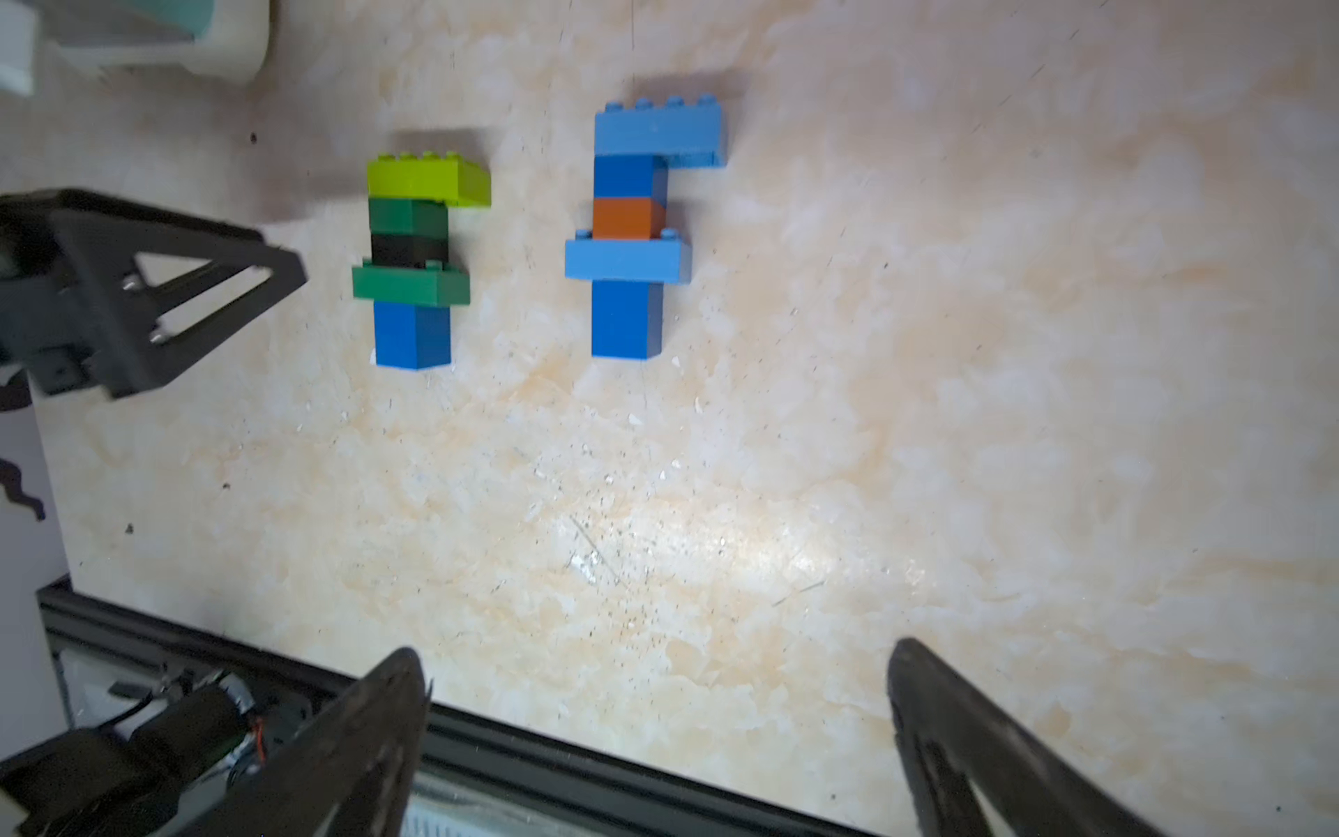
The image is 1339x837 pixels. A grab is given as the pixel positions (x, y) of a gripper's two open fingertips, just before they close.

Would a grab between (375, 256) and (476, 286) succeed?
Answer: Yes

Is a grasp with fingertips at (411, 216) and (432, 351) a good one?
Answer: No

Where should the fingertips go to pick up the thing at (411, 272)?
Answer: [[444, 146], [481, 296]]

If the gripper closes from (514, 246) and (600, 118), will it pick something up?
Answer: No

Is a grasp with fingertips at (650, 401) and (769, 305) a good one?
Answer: No

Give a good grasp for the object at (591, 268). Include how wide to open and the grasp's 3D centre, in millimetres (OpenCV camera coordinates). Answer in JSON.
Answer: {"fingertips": [[580, 214], [716, 258]], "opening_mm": 82, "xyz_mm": [-4, -87, 262]}

